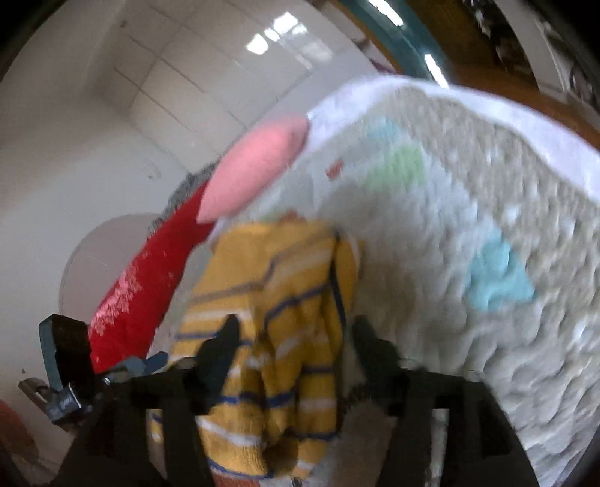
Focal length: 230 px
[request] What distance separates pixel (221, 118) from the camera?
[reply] The picture puts pixel (221, 118) at a depth of 1.7 m.
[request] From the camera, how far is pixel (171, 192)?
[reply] The range from the camera to pixel (171, 192) is 1.9 m.
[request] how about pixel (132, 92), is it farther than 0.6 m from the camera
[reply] Yes.
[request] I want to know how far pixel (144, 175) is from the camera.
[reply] Relative to the camera, pixel (144, 175) sits at a depth of 1.7 m.
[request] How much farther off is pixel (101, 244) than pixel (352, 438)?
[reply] The difference in camera distance, pixel (101, 244) minus pixel (352, 438), is 1.1 m.
